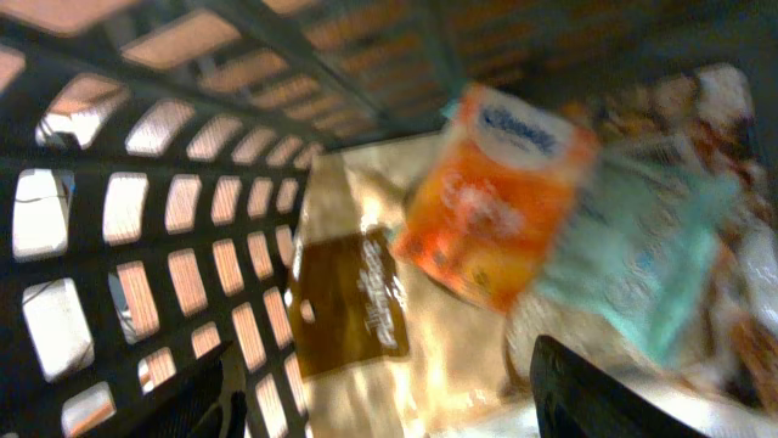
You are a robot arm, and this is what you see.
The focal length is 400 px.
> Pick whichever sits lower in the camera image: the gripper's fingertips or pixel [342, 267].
the gripper's fingertips
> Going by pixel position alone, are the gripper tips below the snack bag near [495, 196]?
yes
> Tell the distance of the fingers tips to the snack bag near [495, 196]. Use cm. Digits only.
7.4
